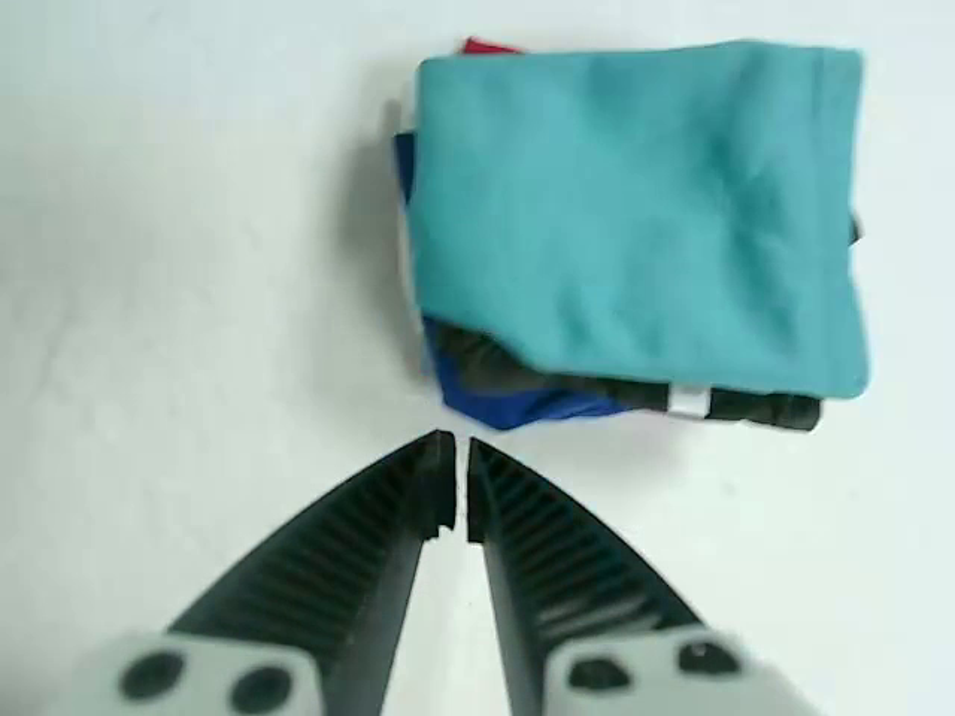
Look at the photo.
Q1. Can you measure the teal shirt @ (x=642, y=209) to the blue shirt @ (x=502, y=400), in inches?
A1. 3.7 inches

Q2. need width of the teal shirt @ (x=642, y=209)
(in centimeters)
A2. 18.0 centimeters

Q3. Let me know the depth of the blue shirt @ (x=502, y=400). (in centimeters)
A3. 26.0 centimeters

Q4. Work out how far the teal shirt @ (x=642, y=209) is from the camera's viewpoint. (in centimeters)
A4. 26.5 centimeters

